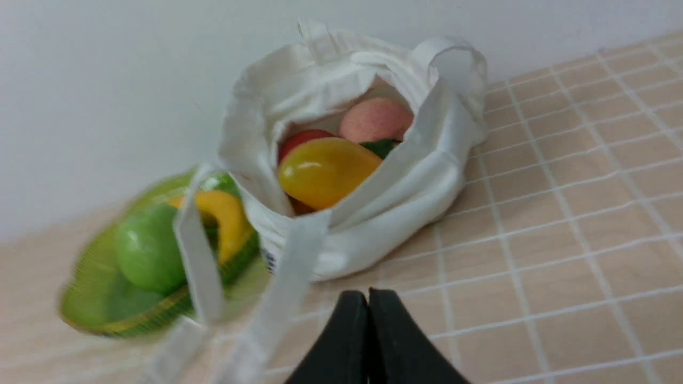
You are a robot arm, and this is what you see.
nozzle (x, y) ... Not in frame.
